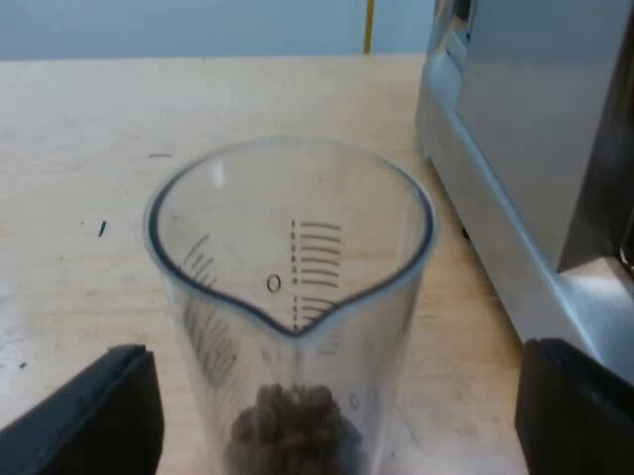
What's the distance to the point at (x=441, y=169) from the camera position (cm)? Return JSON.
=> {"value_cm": 29.1}
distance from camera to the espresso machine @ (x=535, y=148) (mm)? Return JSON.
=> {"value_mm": 200}
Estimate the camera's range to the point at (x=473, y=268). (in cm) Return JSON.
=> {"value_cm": 26.8}
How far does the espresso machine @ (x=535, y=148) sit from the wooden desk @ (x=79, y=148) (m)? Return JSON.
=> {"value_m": 0.251}
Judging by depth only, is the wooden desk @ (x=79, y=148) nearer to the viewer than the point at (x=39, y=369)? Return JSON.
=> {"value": false}
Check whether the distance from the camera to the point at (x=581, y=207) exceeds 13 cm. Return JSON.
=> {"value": true}
